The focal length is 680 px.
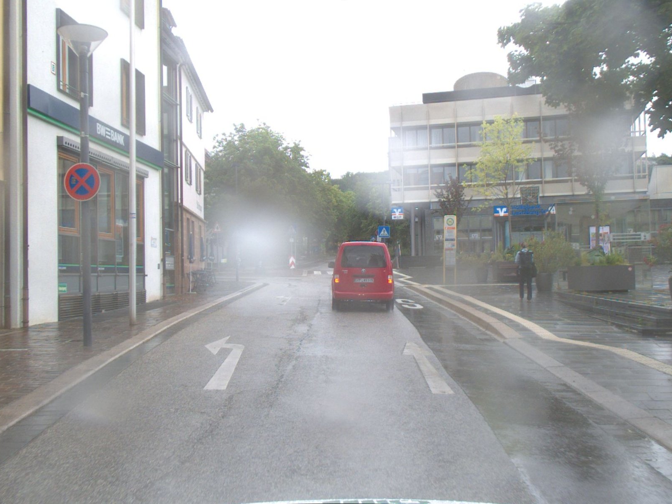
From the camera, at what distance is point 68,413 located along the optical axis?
6.47 metres

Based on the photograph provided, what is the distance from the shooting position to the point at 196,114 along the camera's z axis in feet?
102

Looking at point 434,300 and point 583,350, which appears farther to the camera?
point 434,300

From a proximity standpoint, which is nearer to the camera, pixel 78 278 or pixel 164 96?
pixel 78 278

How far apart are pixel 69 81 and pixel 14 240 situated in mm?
5264

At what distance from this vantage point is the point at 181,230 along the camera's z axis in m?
25.7

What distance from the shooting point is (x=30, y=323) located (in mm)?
13939

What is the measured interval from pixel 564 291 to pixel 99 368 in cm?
1519

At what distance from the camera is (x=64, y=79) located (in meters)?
16.2

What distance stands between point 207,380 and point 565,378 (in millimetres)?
4482

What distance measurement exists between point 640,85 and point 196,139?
2297 centimetres

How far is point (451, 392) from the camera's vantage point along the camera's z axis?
756 centimetres

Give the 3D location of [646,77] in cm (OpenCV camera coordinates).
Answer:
(469, -250, 1018)

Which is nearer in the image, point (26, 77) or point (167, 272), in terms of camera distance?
point (26, 77)

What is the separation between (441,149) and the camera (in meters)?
62.2

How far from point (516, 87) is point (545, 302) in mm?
12694

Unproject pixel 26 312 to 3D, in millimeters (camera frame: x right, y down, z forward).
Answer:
(-6226, 1152, 13709)

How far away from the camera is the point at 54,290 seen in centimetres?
1500

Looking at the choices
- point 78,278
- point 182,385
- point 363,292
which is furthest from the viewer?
point 363,292

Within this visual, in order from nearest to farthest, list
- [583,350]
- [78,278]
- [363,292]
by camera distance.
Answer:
[583,350] < [78,278] < [363,292]

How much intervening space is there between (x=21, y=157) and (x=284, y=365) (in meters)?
8.02

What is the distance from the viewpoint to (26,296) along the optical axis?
13.7 metres

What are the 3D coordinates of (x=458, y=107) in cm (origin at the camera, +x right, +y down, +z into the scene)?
(1120, -1263, 6191)
